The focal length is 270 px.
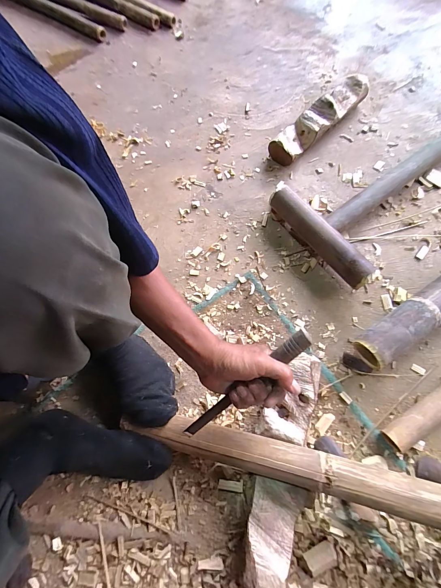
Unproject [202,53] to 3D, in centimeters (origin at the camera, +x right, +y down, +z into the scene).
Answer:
(-5.0, -68.7, 76.2)

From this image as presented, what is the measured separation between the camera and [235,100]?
2.325ft

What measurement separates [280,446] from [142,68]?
0.998 m

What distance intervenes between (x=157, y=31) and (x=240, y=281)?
81.5 centimetres

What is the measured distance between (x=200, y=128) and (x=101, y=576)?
0.927 metres

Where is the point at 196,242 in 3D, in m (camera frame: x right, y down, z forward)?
(-0.053, -0.115, 0.595)

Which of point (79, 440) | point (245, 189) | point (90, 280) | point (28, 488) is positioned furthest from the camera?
point (245, 189)

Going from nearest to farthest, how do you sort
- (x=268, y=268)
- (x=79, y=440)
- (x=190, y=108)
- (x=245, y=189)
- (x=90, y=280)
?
(x=90, y=280), (x=79, y=440), (x=268, y=268), (x=245, y=189), (x=190, y=108)

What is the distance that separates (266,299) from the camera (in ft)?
1.806

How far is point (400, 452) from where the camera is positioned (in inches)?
17.81

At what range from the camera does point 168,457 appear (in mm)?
426

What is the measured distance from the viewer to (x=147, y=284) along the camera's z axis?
334 mm

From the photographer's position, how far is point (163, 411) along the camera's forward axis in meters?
0.432

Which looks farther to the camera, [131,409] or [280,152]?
[280,152]

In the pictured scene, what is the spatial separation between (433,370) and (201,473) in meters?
0.464

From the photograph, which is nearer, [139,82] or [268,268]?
[268,268]

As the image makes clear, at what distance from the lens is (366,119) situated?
67.6 centimetres

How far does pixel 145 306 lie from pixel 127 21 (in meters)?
0.948

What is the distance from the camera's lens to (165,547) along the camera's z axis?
0.431 metres

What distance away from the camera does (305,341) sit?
347 millimetres

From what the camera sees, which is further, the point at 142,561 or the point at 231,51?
the point at 231,51

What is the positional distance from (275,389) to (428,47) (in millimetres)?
1036

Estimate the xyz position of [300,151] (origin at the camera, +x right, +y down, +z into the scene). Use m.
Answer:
(0.189, -0.337, 0.633)
